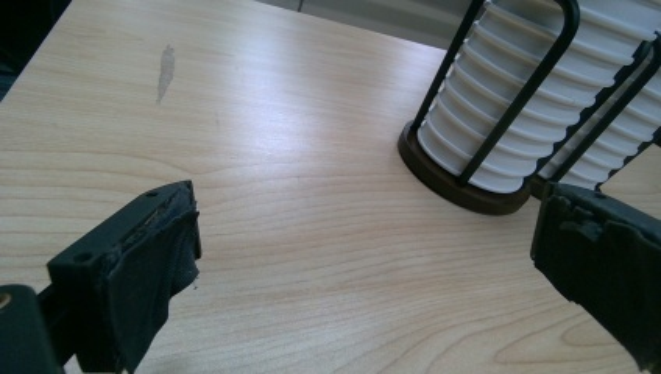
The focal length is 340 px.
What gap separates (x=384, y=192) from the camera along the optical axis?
0.217m

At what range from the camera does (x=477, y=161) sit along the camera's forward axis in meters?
0.215

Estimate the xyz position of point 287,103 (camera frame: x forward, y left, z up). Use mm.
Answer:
(266, 34, 66)

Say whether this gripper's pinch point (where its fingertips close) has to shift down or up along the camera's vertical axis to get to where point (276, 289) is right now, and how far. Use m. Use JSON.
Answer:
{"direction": "down", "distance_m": 0.041}

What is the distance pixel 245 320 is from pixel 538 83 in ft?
0.598

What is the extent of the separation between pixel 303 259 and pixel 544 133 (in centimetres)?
16.3

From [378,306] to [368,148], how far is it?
5.14 inches

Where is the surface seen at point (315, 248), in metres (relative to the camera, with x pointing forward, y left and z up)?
(0.165, 0.007, -0.030)

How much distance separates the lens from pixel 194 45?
292 millimetres

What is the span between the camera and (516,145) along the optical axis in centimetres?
20.8

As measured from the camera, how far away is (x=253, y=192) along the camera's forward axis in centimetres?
18.1

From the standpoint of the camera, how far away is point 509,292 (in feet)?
0.602

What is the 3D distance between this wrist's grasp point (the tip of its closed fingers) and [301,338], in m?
0.063

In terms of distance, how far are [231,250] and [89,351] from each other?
0.294 ft

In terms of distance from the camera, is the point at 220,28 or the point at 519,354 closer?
the point at 519,354

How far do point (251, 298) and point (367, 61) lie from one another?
13.51 inches

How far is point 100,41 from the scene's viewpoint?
0.821ft

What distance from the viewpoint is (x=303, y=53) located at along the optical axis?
359 mm

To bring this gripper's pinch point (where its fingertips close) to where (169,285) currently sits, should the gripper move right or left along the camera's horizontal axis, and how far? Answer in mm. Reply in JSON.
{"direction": "left", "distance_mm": 46}

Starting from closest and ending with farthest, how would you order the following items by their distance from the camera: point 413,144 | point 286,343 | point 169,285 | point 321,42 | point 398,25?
point 169,285
point 286,343
point 413,144
point 321,42
point 398,25

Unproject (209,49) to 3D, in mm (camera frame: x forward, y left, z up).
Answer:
(298, 107, 122)

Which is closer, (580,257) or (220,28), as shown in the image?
(580,257)

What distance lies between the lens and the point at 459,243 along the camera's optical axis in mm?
202

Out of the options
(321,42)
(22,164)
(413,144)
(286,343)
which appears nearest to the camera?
(286,343)

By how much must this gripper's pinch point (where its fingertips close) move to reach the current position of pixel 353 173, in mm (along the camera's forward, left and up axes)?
(111, -5, 11)

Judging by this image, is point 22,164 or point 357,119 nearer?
point 22,164

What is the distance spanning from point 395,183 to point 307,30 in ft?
0.939
